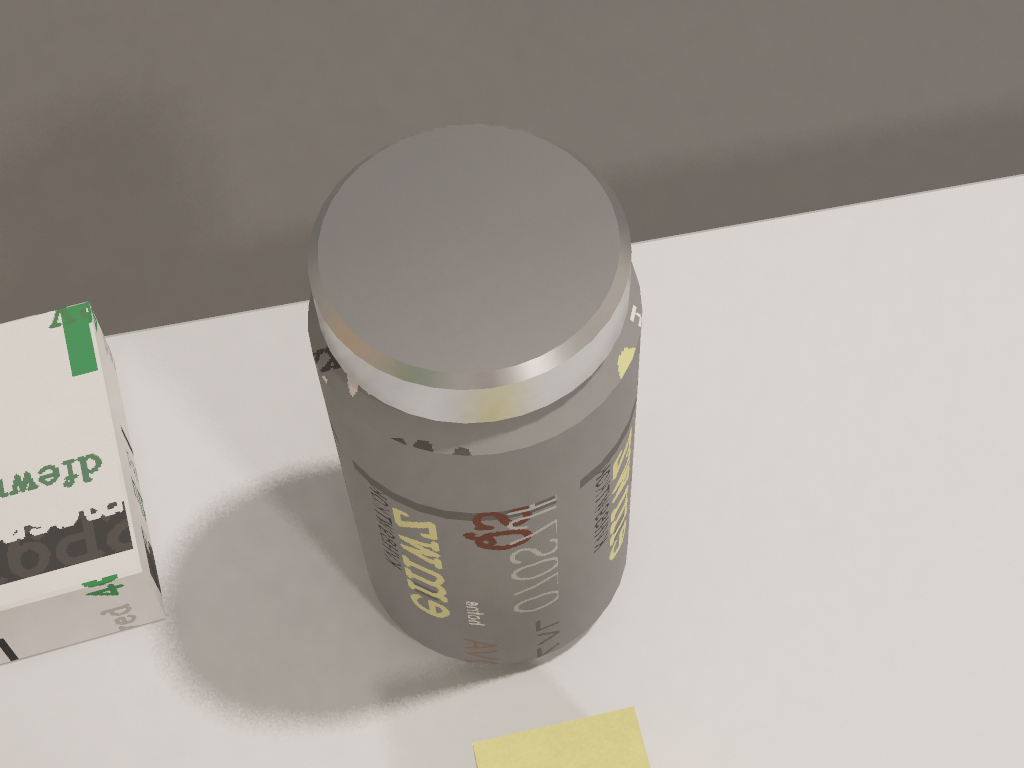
> So how far away from us is the jar near (481, 384) in this picture, in cm? Leave out the unit.
27.4
> Give me the depth of point (1, 595). [cm] Leave out the unit.
36.2
> farther from camera: point (595, 161) or point (824, 269)?
point (595, 161)
> Which is further into the scene, point (617, 409) or point (137, 561)?
point (137, 561)
> Let me know the depth of point (94, 570). [cm] Leave out the unit.
36.4
> Quick one: depth of point (198, 514), in cm? Leave out the unit.
40.0
